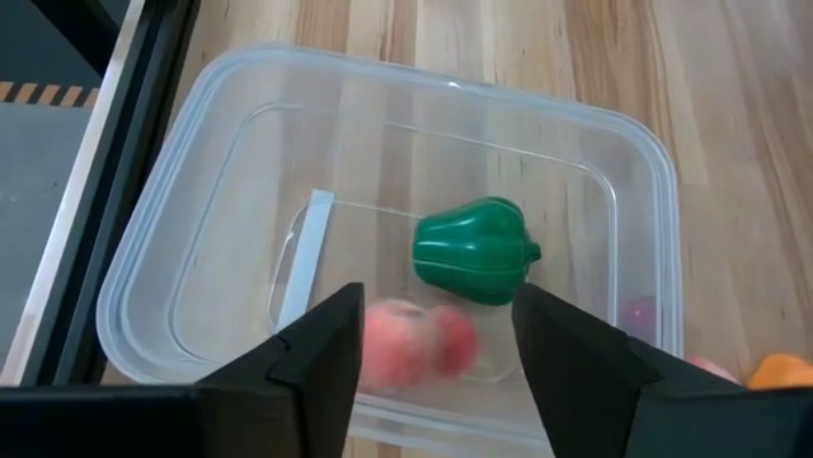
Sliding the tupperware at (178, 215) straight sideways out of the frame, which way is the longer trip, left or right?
right
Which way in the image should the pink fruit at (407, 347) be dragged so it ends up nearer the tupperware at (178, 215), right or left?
left
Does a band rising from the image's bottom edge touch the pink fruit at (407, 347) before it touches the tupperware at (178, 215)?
yes
